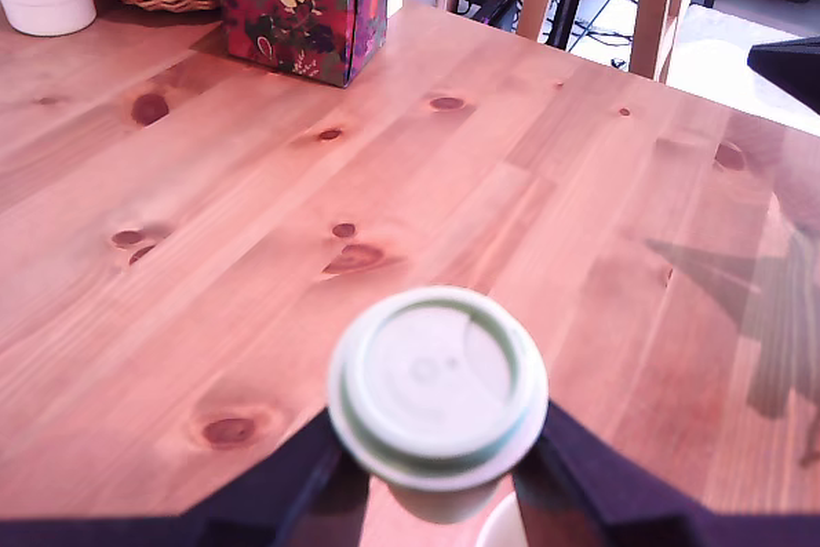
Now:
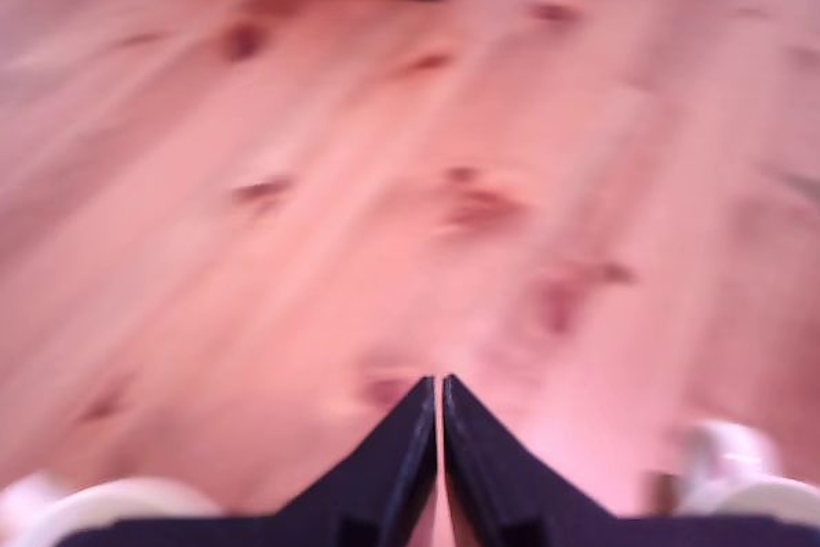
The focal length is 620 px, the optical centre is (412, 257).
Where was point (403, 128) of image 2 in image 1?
[292, 188]
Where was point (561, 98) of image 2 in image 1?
[448, 171]
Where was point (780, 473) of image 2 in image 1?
hidden
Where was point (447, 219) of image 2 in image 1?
[324, 268]
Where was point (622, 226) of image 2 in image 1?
[495, 281]
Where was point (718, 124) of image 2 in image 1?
[591, 199]
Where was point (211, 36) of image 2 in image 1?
[118, 103]
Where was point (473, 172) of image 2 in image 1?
[355, 228]
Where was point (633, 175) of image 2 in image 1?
[509, 238]
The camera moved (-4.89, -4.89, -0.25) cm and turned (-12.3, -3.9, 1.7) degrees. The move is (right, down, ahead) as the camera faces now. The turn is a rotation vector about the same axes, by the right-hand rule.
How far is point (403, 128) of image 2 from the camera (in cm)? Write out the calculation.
Same point in image 1: (292, 188)
Lens distortion: small
Corrected for the turn = (292, 188) rotated by (12.3, 3.9, -1.7) degrees = (327, 53)
Shift in x = 327 - 403 = -76 px
Pixels from centre = 327 - 412 = -85 px
Depth = (focal length * move right - pixels from centre * move ahead) / shift = (620 * (-4.89) - (-85) * (-0.25)) / (-76) = (-3031.8 - 21.25) / (-76) = -3053.05 / (-76) = 40.2 cm
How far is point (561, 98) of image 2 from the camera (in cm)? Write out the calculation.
Same point in image 1: (448, 171)
Lens distortion: small
Corrected for the turn = (448, 171) rotated by (12.3, 3.9, -1.7) degrees = (489, 26)
Shift in x = 489 - 561 = -72 px
Pixels from centre = 489 - 412 = 77 px
Depth = (focal length * move right - pixels from centre * move ahead) / shift = (620 * (-4.89) - 77 * (-0.25)) / (-72) = (-3031.8 - (-19.25)) / (-72) = -3012.55 / (-72) = 41.8 cm
